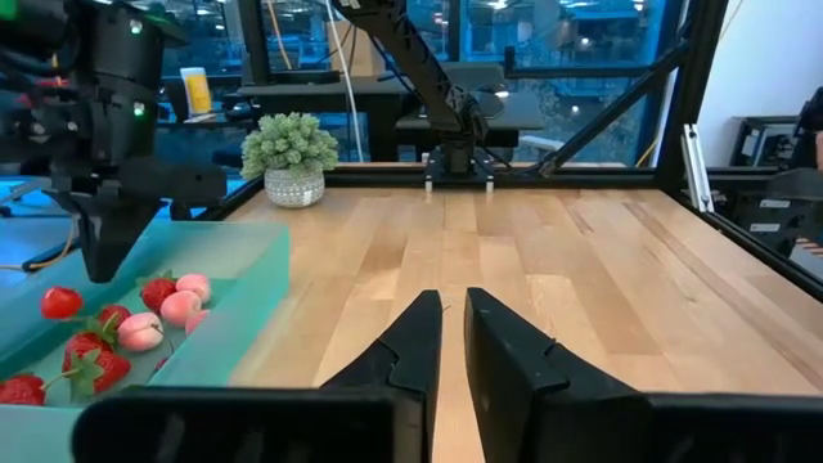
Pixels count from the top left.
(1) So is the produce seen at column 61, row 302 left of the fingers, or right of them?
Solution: left
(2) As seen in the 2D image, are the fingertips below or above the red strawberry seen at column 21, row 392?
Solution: Above.
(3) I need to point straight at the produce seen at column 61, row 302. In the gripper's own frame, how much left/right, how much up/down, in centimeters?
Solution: 30.1 to the left; 11.2 down
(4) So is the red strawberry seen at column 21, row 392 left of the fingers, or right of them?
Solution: left
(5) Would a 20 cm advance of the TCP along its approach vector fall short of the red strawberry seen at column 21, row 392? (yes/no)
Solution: No.
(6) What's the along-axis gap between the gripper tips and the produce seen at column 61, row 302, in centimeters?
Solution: 20.1
